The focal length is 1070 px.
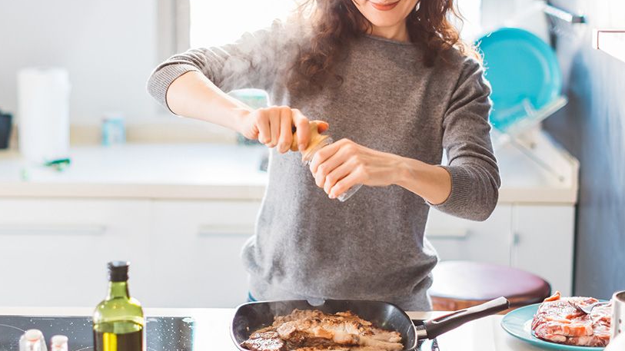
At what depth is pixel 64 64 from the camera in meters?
3.56

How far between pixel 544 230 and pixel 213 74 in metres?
1.30

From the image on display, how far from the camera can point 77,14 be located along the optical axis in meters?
3.54

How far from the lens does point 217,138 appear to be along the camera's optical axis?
11.6 feet

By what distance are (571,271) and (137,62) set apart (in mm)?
1565

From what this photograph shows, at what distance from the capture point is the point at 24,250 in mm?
2975

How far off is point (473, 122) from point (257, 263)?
1.56ft

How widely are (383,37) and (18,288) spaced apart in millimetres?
1501

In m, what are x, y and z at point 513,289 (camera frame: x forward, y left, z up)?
(2.50, -0.47, -0.27)

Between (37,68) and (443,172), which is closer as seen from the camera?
(443,172)

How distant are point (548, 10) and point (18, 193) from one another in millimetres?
1570

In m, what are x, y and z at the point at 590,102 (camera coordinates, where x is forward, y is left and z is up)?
(2.71, -0.71, 0.19)

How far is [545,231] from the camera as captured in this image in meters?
2.90

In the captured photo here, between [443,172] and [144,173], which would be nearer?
[443,172]

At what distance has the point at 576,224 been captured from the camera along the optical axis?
289 cm

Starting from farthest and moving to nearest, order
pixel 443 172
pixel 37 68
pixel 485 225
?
pixel 37 68 → pixel 485 225 → pixel 443 172

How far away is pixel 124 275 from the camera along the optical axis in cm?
131

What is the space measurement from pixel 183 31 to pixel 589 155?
1.47 meters

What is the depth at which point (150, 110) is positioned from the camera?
3.59 m

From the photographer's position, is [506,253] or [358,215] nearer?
[358,215]

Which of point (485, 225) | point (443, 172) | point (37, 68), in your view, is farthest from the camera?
point (37, 68)

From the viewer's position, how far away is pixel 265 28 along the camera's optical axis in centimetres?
202

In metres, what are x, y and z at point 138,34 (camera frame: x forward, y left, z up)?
(3.54, 0.57, 0.46)
